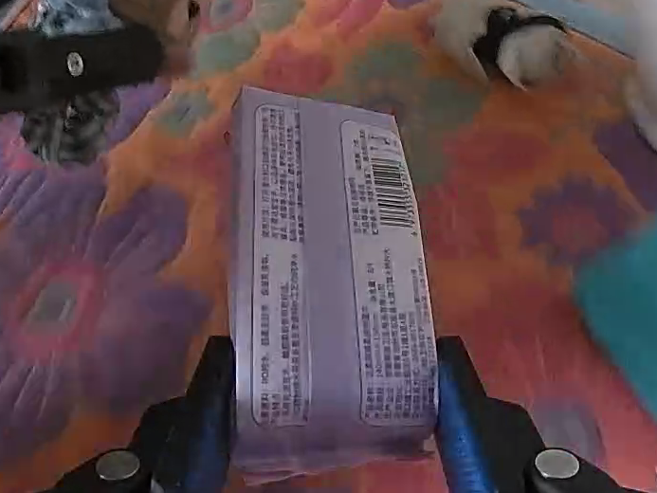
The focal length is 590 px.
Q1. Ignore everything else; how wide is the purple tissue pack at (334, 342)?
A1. 0.040 m

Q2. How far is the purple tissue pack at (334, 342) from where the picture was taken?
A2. 0.109 m

